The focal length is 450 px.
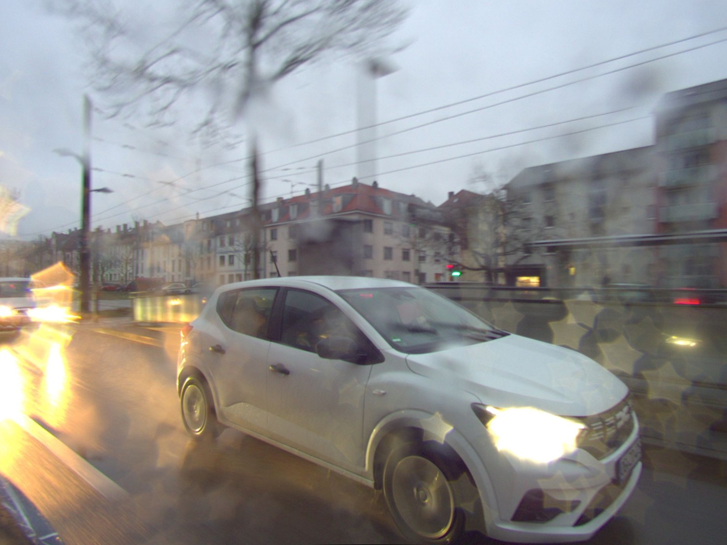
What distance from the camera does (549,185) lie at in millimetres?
45418

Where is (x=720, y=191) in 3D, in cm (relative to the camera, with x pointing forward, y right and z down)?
(3156, 2526, -557)

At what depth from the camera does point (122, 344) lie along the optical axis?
414 inches

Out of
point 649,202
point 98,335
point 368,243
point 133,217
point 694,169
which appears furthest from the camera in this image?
point 133,217

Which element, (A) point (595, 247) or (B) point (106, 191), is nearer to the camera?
(A) point (595, 247)

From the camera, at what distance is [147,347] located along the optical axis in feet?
33.5

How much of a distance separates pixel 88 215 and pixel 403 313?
1744 centimetres

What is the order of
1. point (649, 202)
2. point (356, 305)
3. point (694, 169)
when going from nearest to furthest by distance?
1. point (356, 305)
2. point (694, 169)
3. point (649, 202)

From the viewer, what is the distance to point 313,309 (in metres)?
4.16

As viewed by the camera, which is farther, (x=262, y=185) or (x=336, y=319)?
(x=262, y=185)

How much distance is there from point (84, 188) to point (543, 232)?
4047 cm

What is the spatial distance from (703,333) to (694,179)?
36.0 metres

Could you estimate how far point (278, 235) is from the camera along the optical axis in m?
63.6

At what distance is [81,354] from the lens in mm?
9184

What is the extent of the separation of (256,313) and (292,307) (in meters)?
0.72

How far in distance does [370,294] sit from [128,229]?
46.4m

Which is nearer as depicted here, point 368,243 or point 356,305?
point 356,305

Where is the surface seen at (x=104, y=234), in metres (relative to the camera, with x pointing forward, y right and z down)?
(15.98, -9.02, -1.31)

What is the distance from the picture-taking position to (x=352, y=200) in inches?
2211

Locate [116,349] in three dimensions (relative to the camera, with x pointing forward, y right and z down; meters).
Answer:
(9.76, -5.26, 1.59)

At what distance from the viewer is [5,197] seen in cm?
3623

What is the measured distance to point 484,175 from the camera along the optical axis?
17416 millimetres

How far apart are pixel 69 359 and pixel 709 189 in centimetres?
4029
